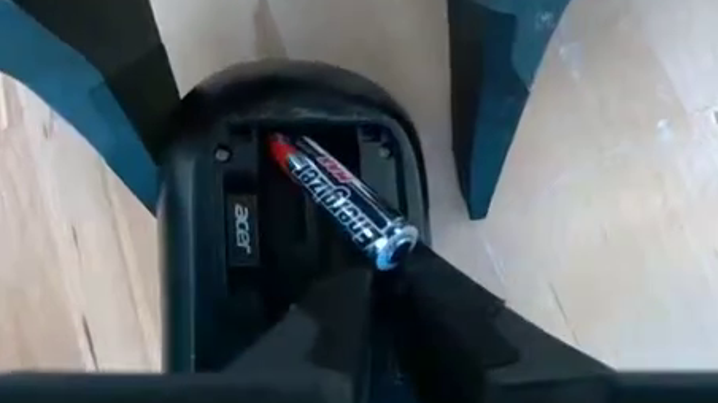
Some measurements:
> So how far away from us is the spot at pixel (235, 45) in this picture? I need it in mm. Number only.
141
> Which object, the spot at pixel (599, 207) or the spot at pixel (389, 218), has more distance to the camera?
spot at pixel (599, 207)
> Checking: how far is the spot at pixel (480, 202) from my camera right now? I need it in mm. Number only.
121
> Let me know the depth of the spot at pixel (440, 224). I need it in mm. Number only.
128
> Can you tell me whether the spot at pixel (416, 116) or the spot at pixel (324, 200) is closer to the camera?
spot at pixel (324, 200)
